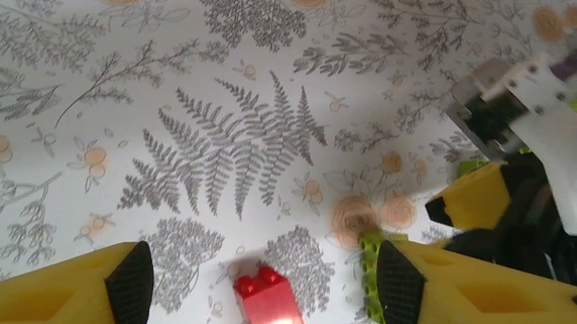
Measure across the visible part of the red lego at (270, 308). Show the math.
Physical size ≈ 3.2 cm
Endpoints: (247, 318), (295, 298)
Size in pixels = √((295 - 247)² + (318 - 298)²) = 52 px
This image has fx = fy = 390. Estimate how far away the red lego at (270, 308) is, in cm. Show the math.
Depth = focal length × physical size / size in pixels = 390 × 3.2 / 52 = 24.0 cm
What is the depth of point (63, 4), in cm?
27.2
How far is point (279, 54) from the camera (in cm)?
30.9
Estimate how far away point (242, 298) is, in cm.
24.1
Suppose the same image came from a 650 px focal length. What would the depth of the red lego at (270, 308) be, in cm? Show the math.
Depth = focal length × physical size / size in pixels = 650 × 3.2 / 52 = 40.0 cm
